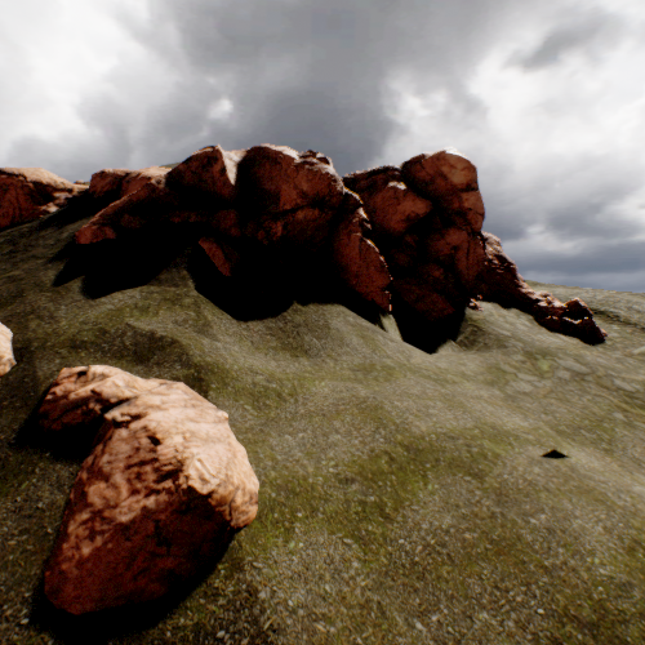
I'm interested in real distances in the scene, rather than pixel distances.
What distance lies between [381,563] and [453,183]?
20304mm

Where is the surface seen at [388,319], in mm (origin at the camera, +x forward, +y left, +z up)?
(16002, -2481, 164)

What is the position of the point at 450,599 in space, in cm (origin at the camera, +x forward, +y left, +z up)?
(612, -177, -387)

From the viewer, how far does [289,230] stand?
46.4ft

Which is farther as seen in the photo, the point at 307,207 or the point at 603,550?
the point at 307,207

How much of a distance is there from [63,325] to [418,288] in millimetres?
15170

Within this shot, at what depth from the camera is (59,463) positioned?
21.5 feet

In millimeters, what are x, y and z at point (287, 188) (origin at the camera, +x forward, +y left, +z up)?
(14428, 1298, 4777)

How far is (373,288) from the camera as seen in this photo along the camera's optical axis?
15842mm

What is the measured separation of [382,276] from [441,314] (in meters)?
4.95

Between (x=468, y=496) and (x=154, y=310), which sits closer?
(x=468, y=496)

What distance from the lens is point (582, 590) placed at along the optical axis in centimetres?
671

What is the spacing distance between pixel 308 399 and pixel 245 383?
1464mm

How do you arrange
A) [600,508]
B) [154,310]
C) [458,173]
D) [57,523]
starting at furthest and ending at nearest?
[458,173], [154,310], [600,508], [57,523]

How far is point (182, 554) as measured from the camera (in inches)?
205

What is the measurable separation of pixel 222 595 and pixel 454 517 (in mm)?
4075

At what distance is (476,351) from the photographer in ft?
59.0

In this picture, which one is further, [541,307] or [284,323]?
[541,307]

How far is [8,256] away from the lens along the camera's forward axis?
14451mm

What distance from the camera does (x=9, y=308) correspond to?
10533 mm

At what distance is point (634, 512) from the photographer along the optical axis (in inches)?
340

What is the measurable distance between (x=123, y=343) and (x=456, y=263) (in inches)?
705

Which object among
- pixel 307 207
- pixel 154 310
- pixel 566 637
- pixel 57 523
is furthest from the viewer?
pixel 307 207
